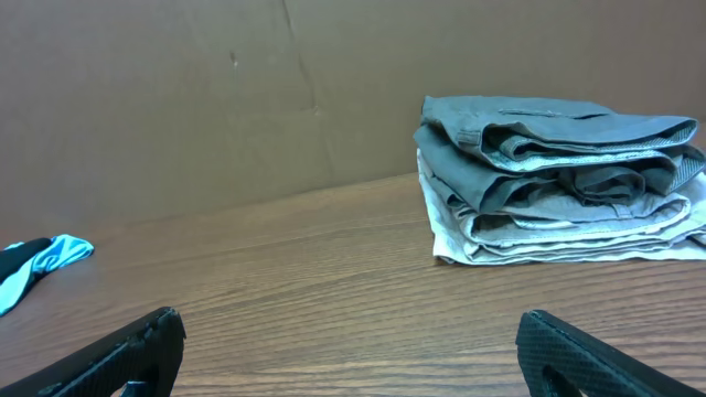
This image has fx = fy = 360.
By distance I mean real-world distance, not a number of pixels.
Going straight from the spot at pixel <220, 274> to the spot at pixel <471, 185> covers 34.0 centimeters.
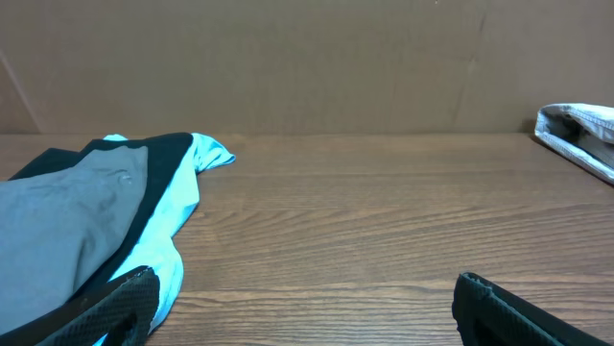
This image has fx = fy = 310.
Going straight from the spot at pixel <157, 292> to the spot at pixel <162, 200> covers 30.9 centimeters.
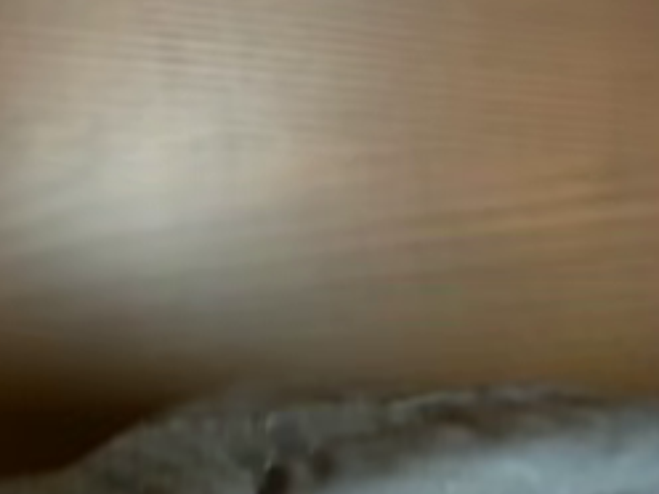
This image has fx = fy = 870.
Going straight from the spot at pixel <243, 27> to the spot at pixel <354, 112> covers 5.7 centimeters.
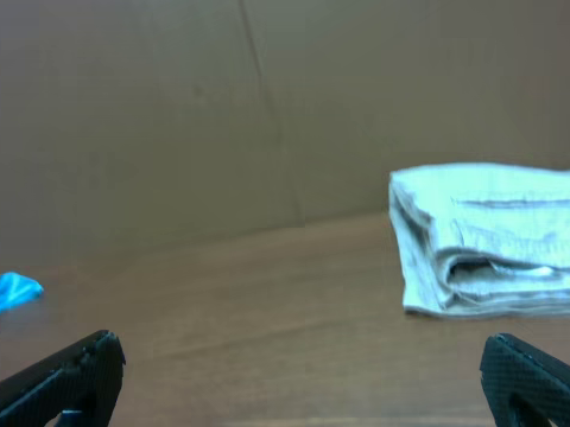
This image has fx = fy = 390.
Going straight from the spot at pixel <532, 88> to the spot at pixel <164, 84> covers 54.5 centimeters.
